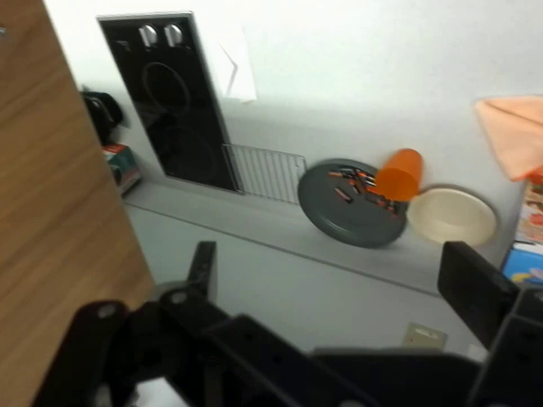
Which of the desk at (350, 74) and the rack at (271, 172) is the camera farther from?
rack
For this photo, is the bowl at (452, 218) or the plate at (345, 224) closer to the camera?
bowl
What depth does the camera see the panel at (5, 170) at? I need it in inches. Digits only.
10.4
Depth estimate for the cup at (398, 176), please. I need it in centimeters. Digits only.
75.9
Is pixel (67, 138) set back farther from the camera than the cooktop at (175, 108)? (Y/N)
N.
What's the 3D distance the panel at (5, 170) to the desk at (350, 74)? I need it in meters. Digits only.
0.623
